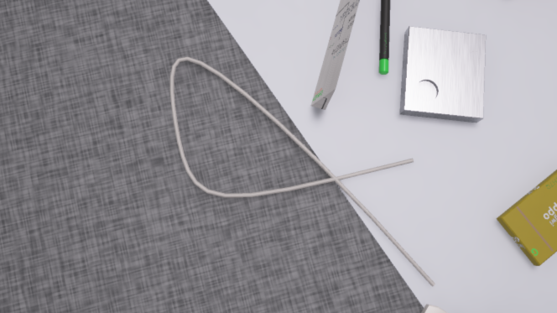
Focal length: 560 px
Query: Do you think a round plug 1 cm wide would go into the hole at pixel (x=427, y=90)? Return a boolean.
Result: True
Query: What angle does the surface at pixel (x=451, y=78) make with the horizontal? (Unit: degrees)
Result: 0 degrees
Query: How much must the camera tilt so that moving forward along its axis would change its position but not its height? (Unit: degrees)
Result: 79 degrees
